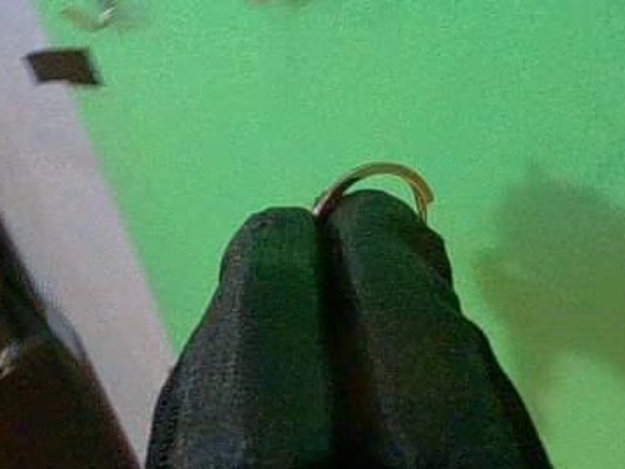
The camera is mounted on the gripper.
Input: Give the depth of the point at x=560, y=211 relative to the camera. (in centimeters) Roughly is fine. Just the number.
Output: 12
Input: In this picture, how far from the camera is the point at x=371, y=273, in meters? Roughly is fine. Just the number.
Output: 0.08
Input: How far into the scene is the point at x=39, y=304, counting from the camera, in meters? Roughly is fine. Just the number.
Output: 0.72
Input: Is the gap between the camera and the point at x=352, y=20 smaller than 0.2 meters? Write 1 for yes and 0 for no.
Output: 1
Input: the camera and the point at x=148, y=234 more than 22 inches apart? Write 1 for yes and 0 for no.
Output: 0
